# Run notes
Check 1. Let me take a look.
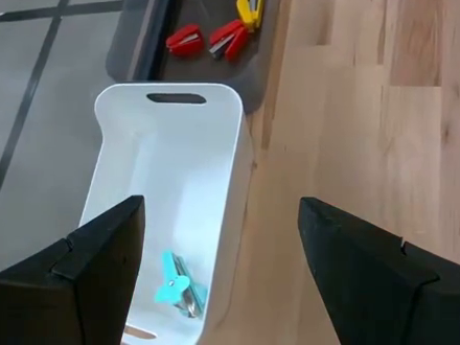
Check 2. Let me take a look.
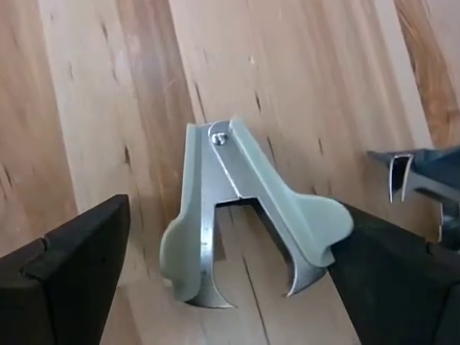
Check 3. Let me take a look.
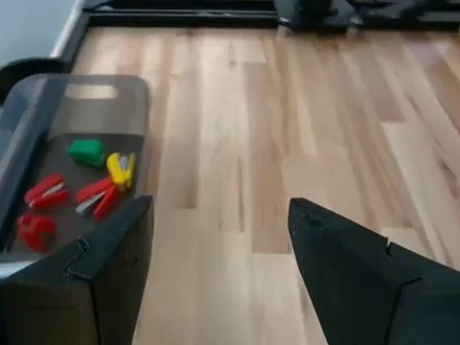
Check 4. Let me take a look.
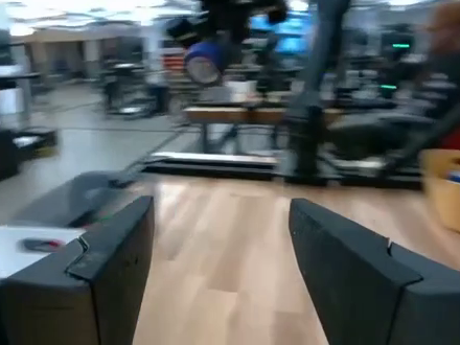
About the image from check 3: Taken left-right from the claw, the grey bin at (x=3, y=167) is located 19.6 centimeters left.
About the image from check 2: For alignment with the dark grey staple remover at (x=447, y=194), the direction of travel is right.
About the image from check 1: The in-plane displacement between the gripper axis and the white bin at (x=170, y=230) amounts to 3.2 centimeters left and 11.7 centimeters down.
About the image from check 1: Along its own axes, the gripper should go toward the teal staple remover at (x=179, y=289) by 2.2 centimeters left and 12.8 centimeters down.
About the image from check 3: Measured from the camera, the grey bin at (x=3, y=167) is 32.7 centimeters away.
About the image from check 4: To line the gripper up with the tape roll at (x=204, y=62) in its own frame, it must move 2.2 centimeters up.
